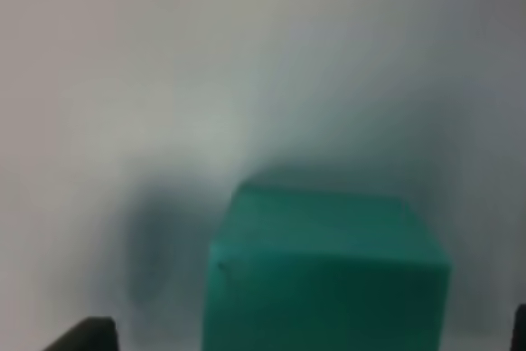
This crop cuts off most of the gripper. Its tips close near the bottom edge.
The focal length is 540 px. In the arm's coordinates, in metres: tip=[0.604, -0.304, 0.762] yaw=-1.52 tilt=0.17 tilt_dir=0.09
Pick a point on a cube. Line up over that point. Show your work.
Cube: pixel (326, 298)
Spot straight below the gripper: (308, 342)
Gap right in the picture ≈ 0.003 m
Gap up in the picture ≈ 0.016 m
Picture right, in the arm's axes = (cos(yaw), sin(yaw)) = (cos(-1.52), sin(-1.52)) = (0.051, -0.999)
Picture up, in the arm's axes = (-sin(yaw), cos(yaw)) = (0.999, 0.051)
Move = gap right * picture right + gap up * picture up = 0.003 * (0.051, -0.999) + 0.016 * (0.999, 0.051) = (0.016, -0.002) m
New position = tip + move = (0.604, -0.304) + (0.016, -0.002) = (0.620, -0.306) m
Distance to move = sqrt(0.016^2 + (-0.002)^2) = 0.016 m
Lined up before the move (within 0.02 m)? 0.016 < 0.02, so yes
